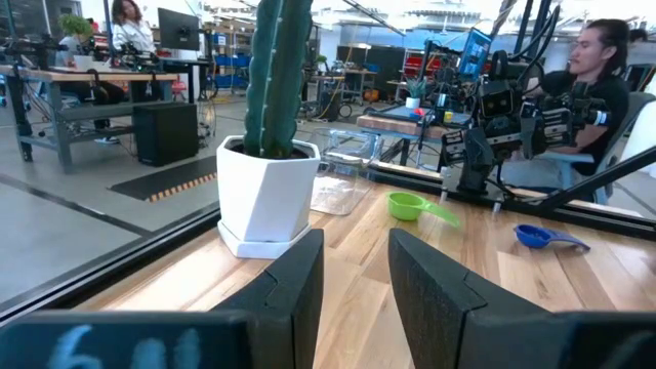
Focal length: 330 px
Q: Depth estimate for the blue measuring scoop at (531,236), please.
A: Approx. 53.6 cm
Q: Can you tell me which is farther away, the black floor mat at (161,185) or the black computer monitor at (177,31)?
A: The black computer monitor
